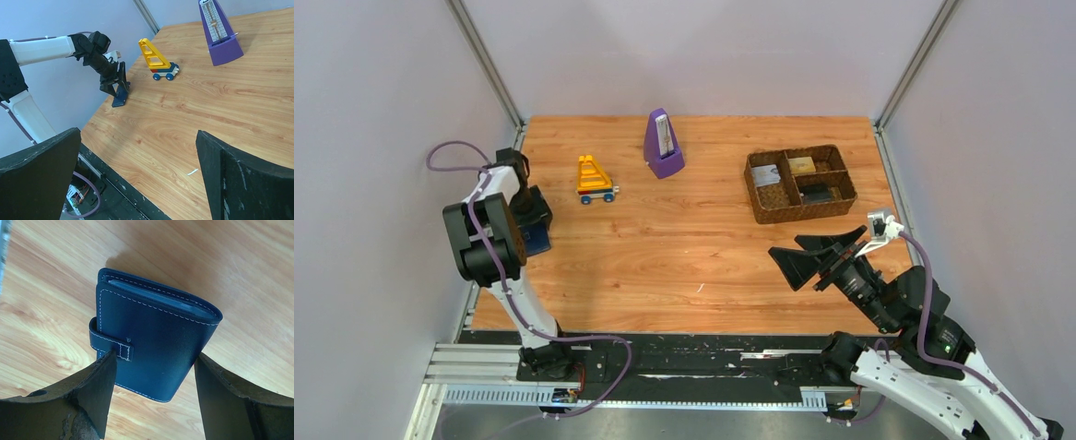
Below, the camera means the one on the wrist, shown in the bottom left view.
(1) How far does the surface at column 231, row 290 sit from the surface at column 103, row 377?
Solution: around 0.097 m
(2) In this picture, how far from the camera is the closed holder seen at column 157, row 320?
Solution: around 0.119 m
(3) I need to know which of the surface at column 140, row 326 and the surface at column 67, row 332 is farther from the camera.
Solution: the surface at column 67, row 332
